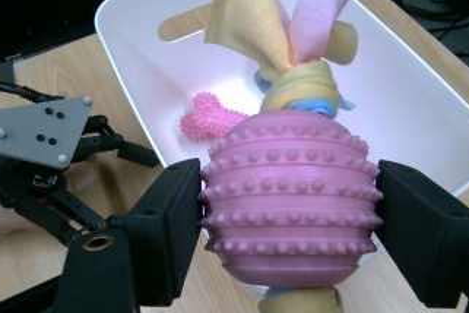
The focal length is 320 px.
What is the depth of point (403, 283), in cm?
29.3
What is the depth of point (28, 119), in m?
0.204
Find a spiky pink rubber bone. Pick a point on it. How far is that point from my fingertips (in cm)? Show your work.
Where the fingertips would meet: at (287, 190), depth ≈ 11.2 cm
Spiky pink rubber bone: at (208, 122), depth ≈ 33.2 cm
Forward = object depth - fingertip depth = 33.2 - 11.2 = 22.0 cm
Right of the fingertips ≈ -6.5 cm
Down from the fingertips ≈ -5.9 cm
Distance = √(forward² + right² + down²) = √(22.0² + (-6.5)² + (-5.9)²) = 23.7 cm
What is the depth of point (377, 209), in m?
0.097
